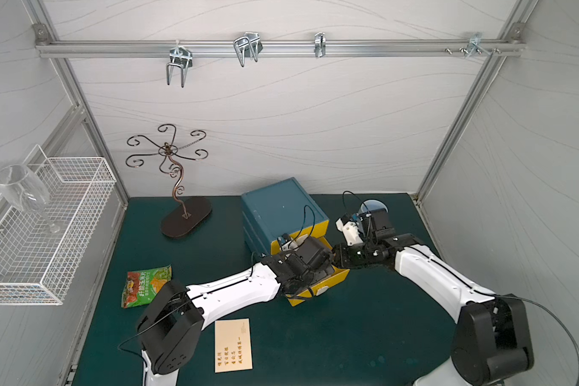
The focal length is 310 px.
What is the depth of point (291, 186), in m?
0.967
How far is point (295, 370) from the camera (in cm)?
82.3
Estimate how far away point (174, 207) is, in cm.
117.6
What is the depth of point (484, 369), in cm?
45.2
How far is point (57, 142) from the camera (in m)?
0.812
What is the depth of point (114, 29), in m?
0.808
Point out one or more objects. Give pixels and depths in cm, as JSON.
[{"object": "beige postcard small red text", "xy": [233, 351], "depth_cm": 86.0}, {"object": "brown metal jewelry stand", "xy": [182, 222], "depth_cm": 113.0}, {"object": "small metal clip hook", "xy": [319, 46], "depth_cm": 79.9}, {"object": "aluminium top rail", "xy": [61, 49], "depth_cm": 80.1}, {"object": "metal bracket hook", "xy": [474, 44], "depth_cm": 78.3}, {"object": "white wire basket", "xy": [54, 217], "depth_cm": 74.8}]
